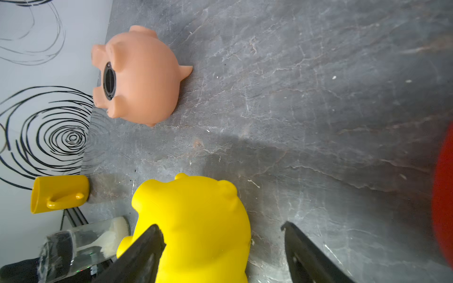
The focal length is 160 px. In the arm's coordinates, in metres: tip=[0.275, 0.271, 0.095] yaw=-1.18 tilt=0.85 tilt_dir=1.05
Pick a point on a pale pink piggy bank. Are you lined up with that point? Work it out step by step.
Pale pink piggy bank: pixel (140, 76)
Going straight down, the gripper lands at: (269, 206)
Error right in the picture ~ -0.118 m
Error up in the picture ~ 0.134 m
Picture right, in the arm's axes = (cos(yaw), sin(yaw)) = (cos(-1.18), sin(-1.18)) = (0.381, -0.925)
Picture up, in the arm's axes = (-sin(yaw), cos(yaw)) = (0.925, 0.381)
Move = error right * picture right + error up * picture up = -0.118 * (0.381, -0.925) + 0.134 * (0.925, 0.381) = (0.079, 0.160) m
Goal = tip + move = (0.275, 0.271) + (0.079, 0.160) = (0.354, 0.431) m
Distance to move = sqrt(0.079**2 + 0.160**2) = 0.178 m
Lined up (within 0.02 m)? 0.178 >= 0.02, so no
